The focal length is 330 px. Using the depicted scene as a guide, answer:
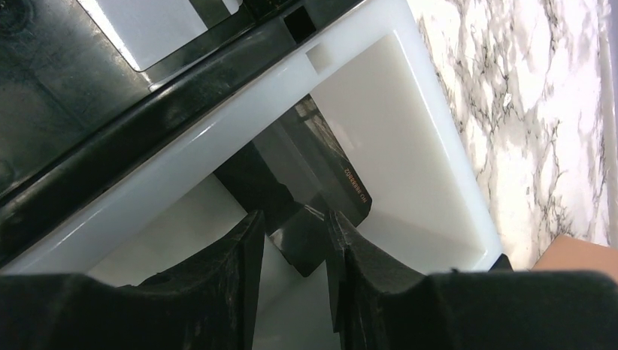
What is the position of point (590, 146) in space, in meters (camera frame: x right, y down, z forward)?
(0.288, -0.029, 0.329)

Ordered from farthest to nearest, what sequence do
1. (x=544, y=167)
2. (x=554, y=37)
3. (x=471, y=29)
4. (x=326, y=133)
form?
(x=544, y=167) → (x=554, y=37) → (x=471, y=29) → (x=326, y=133)

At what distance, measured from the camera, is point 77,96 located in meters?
0.124

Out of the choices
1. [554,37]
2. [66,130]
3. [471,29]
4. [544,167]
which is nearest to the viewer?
[66,130]

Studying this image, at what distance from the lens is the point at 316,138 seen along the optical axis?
170mm

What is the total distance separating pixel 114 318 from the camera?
0.130 ft

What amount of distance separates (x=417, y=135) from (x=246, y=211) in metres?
0.089

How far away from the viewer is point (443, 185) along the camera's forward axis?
12.9 cm

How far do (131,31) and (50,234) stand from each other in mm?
95

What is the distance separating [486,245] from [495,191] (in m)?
0.151

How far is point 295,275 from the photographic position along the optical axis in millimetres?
182

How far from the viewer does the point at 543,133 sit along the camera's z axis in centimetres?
28.4

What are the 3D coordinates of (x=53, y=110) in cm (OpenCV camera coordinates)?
(-9.6, -2.4, 12.1)

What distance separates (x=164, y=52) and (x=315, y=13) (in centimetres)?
8.0

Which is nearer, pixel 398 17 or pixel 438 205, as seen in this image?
pixel 398 17

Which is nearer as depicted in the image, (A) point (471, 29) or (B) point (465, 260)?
(B) point (465, 260)

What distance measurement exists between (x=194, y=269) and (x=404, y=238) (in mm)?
119

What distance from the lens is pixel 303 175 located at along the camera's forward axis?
17.2 centimetres

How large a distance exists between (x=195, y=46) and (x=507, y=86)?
0.758ft

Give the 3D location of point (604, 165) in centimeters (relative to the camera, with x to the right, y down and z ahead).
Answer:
(32.4, -1.0, 35.2)

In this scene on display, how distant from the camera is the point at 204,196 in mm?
154

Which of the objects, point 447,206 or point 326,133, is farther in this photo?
point 326,133

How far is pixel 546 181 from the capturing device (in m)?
0.300
